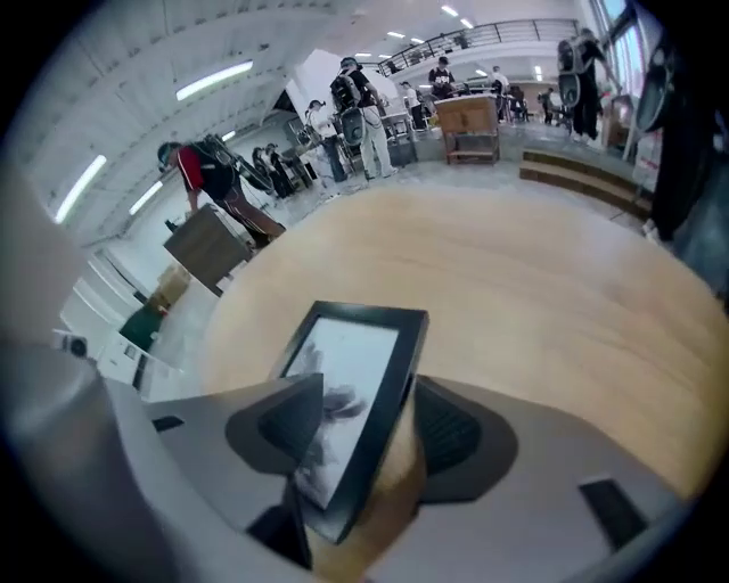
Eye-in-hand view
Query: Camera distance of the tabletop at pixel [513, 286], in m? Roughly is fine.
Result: 0.12 m.
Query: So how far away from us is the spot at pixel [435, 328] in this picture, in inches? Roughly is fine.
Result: 5 in.
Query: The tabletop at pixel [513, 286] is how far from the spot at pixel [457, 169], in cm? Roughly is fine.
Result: 217 cm.
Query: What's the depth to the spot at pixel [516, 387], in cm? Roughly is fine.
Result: 8 cm.
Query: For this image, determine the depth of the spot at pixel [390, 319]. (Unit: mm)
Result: 136 mm.
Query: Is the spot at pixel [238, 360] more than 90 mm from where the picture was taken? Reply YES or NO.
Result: YES.
